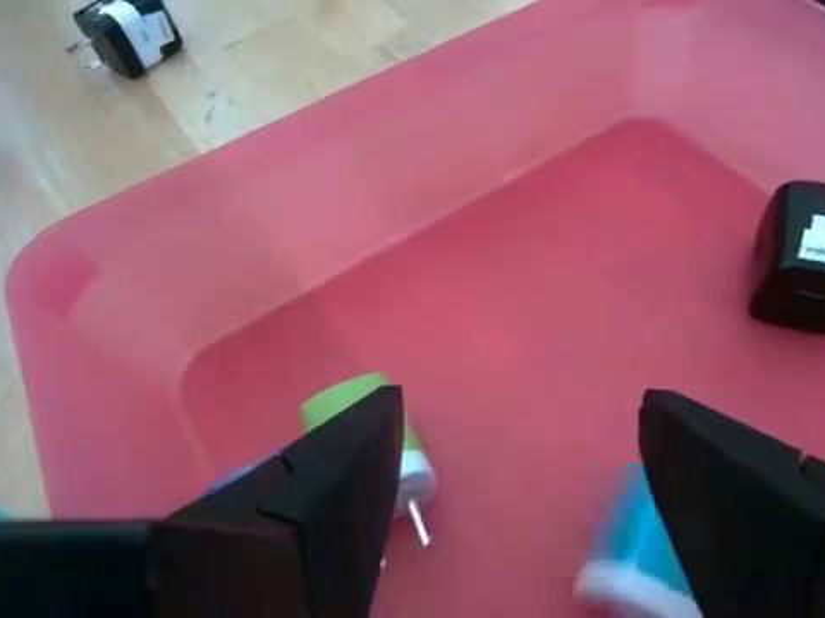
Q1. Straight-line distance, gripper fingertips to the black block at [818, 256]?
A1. 11.7 centimeters

